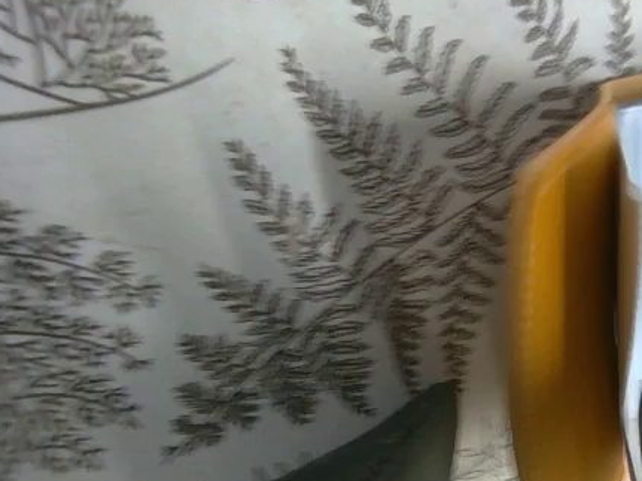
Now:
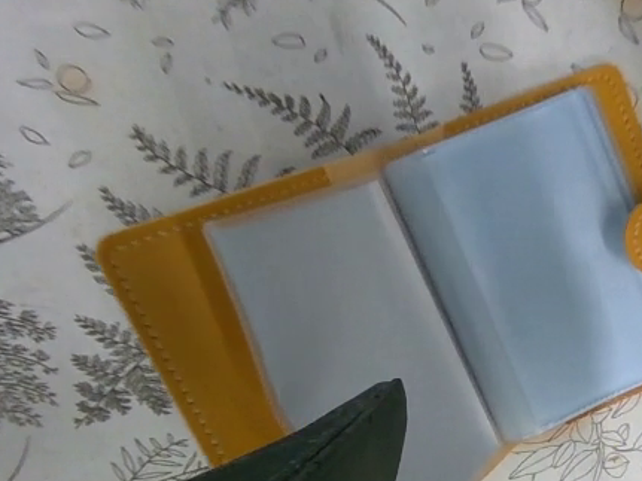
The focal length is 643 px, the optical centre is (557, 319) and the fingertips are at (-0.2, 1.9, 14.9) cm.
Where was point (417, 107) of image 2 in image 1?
[625, 45]
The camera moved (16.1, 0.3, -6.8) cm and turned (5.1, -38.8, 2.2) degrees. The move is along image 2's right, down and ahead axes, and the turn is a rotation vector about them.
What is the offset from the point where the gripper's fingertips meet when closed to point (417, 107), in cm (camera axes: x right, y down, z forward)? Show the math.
In image 1: (625, 45)
Lens distortion: small
Corrected for the turn = (625, 45) rotated by (-5.1, 38.8, -2.2) degrees = (1163, 9)
Disparity in x = 1163 − 417 = 746 px
Pixels from centre = 1163 − 557 = 606 px
Depth = (focal length × move right − pixels from centre × move ahead) ÷ disparity = (643 × 16.1 − 606 × (-6.8)) ÷ 746 = (10352.3 − (-4120.8)) ÷ 746 = 14473.1 ÷ 746 = 19.4 cm
Right of the camera = (x − centre x) × depth ÷ focal length = (417 − 557) × 19.4 ÷ 643 = -4.2 cm
Down from the camera = (y − centre y) × depth ÷ focal length = (107 − 319) × 19.4 ÷ 643 = -6.4 cm
From the fingertips = (right, down, depth) − fingertips = (-4.2, -6.4, 19.4) − (-0.2, 1.9, 14.9) = (-4.0, -8.3, 4.5) cm
Between the fingers? no
